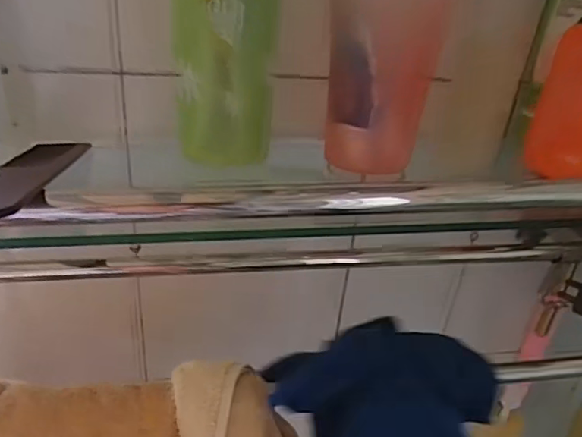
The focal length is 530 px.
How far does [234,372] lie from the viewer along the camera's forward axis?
1.077 feet

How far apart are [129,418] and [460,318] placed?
0.389m

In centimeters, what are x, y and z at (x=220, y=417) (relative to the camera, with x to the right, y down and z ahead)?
(-4.4, 12.4, 30.9)

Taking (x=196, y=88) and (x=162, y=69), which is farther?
(x=162, y=69)

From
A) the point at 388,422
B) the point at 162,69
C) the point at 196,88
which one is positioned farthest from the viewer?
the point at 162,69

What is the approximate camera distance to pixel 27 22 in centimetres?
37.2

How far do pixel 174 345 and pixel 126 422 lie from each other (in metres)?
0.505

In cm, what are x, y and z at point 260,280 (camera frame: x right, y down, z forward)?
(-5.4, 11.0, 88.5)

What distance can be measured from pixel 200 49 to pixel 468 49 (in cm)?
18.6

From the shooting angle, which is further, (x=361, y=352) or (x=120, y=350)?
(x=120, y=350)

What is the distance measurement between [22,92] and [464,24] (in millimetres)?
310

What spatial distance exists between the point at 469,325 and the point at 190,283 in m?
0.433

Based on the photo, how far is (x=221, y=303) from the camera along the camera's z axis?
857 mm

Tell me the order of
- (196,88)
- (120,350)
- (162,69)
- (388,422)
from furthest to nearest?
(120,350) → (162,69) → (196,88) → (388,422)

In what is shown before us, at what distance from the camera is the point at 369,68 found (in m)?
0.353

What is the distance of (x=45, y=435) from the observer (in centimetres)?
29.1

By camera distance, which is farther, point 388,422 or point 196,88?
point 196,88

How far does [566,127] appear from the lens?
39.1cm

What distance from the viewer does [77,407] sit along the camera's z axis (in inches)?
11.72

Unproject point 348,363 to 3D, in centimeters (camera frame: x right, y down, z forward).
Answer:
(3.6, 9.6, 33.5)

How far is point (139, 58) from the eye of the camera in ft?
1.308

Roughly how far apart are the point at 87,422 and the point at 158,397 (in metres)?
0.045

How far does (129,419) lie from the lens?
31.0 cm
